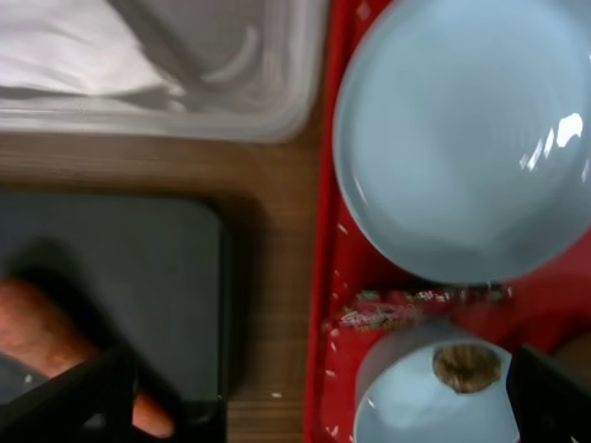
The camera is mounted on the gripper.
In the camera view, which horizontal direction from the orange carrot is the gripper in?
Options: left | right
right
one word, left or right: which side of the orange carrot is the light blue plate at (488, 111) on in the picture?
Options: left | right
right
In the image, going from the light blue plate at (488, 111) to the orange carrot, is the direction up or down?
Options: up | down
down
